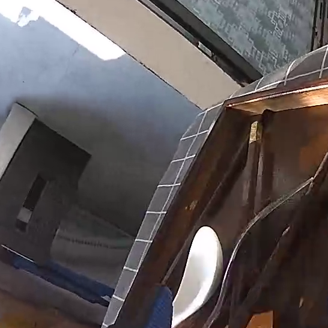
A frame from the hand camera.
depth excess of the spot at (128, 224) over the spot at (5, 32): 618 mm
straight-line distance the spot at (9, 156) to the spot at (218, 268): 791 mm
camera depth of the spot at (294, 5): 1216 mm
